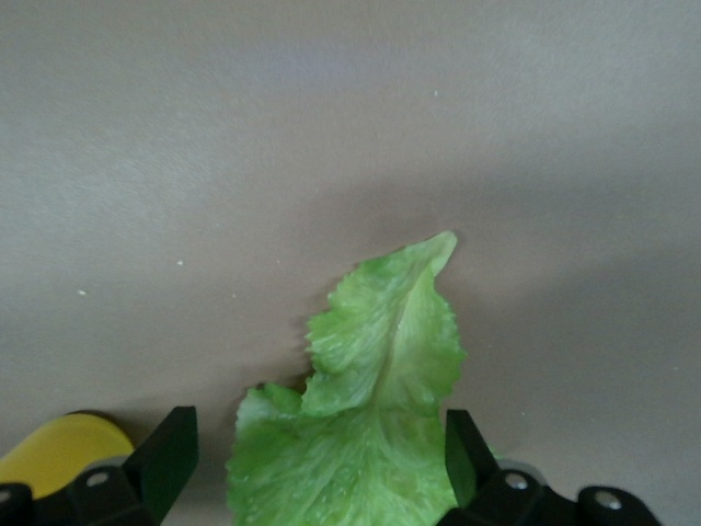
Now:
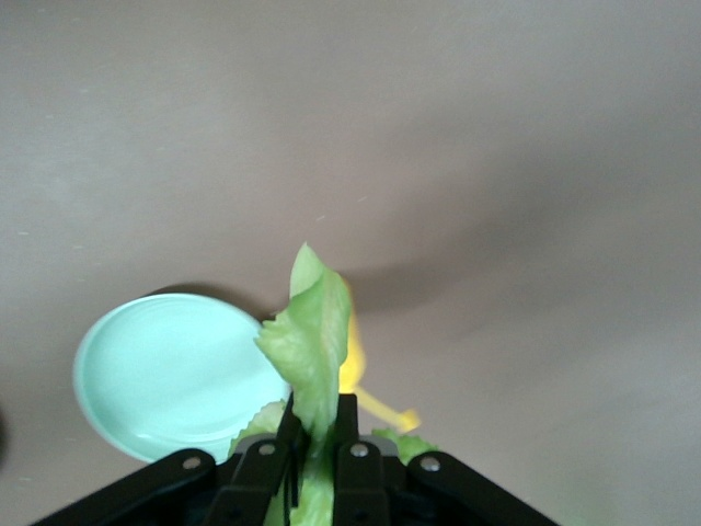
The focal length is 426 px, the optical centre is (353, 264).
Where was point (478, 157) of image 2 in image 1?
[446, 208]
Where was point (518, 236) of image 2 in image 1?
[520, 392]
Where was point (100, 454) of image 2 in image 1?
out of view
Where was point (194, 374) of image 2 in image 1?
out of view
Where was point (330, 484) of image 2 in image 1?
moved
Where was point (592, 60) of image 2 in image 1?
out of view
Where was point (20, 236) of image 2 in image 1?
out of view
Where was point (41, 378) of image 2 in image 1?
out of view
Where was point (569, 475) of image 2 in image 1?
out of view
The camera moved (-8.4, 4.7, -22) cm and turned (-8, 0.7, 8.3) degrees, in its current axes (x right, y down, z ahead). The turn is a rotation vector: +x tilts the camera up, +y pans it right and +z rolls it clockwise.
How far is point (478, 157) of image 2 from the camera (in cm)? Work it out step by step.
Same point in image 1: (446, 208)
Lens distortion: small
Corrected for the turn = (446, 208) rotated by (8, -0.7, -8.3) degrees = (430, 133)
Parallax in x = 430 - 478 = -48 px
Pixels from centre = 430 - 353 = 77 px
Depth = (focal length × move right - pixels from centre × move ahead) / parallax = (426 × (-8.4) - 77 × (-22)) / (-48) = (-3578.4 - (-1694)) / (-48) = -1884.4 / (-48) = 39.3 cm
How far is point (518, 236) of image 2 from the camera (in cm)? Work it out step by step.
Same point in image 1: (520, 392)
Lens distortion: small
Corrected for the turn = (520, 392) rotated by (8, -0.7, -8.3) degrees = (522, 305)
Parallax in y = 305 - 236 = 69 px
Pixels from centre = 305 - 264 = 41 px
Depth = (focal length × move down - pixels from centre × move ahead) / parallax = (426 × 4.7 - 41 × (-22)) / 69 = (2002.2 - (-902)) / 69 = 2904.2 / 69 = 42.1 cm
